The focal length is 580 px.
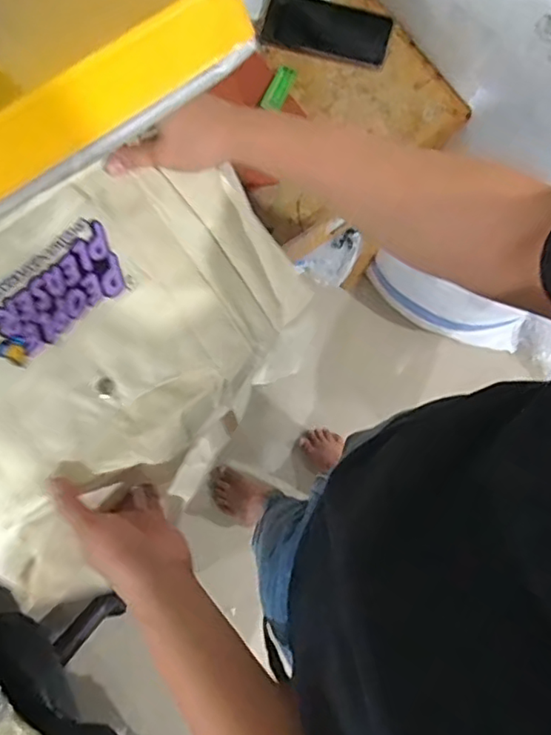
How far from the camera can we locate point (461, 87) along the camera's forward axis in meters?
0.73

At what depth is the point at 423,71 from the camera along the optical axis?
74.6cm

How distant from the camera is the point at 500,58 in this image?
677mm

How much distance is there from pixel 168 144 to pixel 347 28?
417 millimetres

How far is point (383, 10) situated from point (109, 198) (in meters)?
0.48

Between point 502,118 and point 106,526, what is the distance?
25.45 inches

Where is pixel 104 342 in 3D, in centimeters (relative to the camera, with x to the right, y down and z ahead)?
(-14.4, -2.1, 48.2)

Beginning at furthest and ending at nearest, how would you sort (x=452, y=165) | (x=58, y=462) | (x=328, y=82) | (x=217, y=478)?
(x=217, y=478), (x=328, y=82), (x=58, y=462), (x=452, y=165)

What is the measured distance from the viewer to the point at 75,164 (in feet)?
0.99

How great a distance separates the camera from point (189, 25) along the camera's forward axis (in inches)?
11.15

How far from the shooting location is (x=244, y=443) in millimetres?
1437

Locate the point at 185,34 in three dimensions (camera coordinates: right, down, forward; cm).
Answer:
(-4.6, -16.8, 28.4)

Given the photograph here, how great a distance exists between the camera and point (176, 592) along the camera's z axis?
1.382 ft

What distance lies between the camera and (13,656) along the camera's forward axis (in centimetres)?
100.0

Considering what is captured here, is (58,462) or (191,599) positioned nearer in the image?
(191,599)

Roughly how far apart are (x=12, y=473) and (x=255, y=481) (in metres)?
0.98

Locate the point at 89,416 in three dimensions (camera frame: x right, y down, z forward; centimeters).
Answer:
(-15.5, 4.0, 47.8)

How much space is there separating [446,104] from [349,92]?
12.6cm

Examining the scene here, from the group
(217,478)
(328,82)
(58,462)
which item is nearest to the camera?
(58,462)

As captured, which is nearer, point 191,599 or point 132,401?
point 191,599

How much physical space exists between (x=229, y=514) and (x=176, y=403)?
967 mm

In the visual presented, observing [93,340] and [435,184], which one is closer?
[435,184]

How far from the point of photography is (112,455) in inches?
18.71
